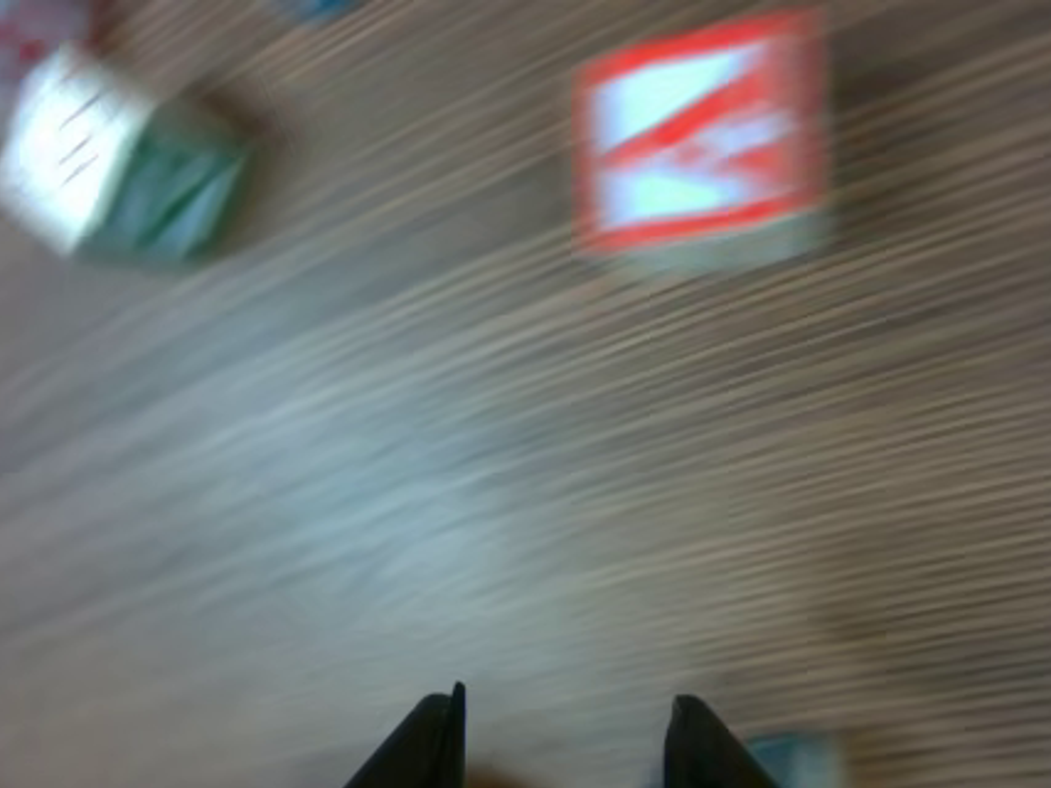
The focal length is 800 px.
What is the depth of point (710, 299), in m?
0.148
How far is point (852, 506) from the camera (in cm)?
14.1
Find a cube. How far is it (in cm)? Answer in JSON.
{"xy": [119, 163], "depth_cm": 16.0}
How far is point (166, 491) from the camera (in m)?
0.199
